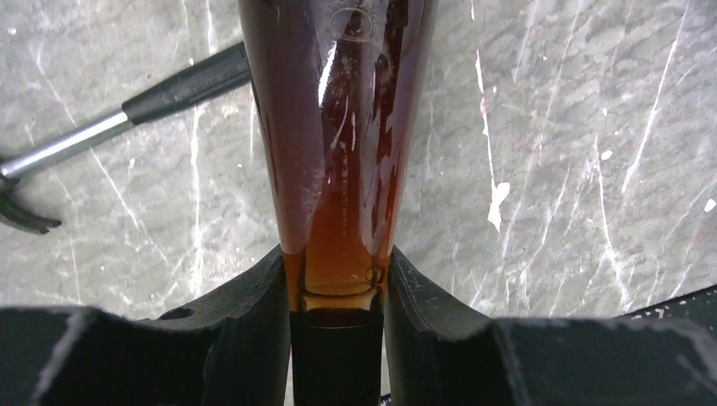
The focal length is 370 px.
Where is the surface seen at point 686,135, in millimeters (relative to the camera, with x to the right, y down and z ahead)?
(230, -49, 253)

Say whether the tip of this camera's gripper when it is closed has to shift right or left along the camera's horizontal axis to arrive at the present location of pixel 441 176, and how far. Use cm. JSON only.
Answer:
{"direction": "right", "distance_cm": 5.9}

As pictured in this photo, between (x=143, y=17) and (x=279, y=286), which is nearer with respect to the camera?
(x=279, y=286)

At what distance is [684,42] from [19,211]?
40.2 cm

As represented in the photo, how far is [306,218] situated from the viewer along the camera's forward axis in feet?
0.34

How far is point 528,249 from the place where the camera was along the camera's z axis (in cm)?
25.4

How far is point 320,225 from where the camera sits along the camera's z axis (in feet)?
0.35

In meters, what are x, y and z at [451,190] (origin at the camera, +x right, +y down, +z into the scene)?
(0.059, -0.009, 0.232)

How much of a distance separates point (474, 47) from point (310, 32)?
0.488ft

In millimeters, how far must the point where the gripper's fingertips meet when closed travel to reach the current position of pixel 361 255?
39

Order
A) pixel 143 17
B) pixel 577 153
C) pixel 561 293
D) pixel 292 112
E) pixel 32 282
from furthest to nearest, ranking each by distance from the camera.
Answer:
pixel 561 293 → pixel 577 153 → pixel 32 282 → pixel 143 17 → pixel 292 112

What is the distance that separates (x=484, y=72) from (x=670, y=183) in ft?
0.56

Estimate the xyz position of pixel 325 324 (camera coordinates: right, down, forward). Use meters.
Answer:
(-0.010, 0.037, 0.114)

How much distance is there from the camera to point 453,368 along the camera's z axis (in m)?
0.05

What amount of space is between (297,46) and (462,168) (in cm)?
15.8

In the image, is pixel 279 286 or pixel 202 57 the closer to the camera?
pixel 279 286

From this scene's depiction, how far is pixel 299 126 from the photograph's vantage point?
0.10m

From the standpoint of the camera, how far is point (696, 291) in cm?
29.5

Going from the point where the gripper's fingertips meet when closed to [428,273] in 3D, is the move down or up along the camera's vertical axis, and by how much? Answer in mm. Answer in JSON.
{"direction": "down", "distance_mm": 28}

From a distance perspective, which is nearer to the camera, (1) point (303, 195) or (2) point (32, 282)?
(1) point (303, 195)

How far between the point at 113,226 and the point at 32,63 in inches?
3.43

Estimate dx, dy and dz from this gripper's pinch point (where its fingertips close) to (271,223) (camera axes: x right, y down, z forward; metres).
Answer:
(-0.045, -0.007, 0.068)

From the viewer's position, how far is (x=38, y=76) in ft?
0.58

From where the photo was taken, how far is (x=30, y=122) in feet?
0.59

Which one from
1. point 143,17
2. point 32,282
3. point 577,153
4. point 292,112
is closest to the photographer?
point 292,112

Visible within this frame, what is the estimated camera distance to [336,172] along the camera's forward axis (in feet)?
0.33

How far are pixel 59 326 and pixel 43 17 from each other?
0.685ft
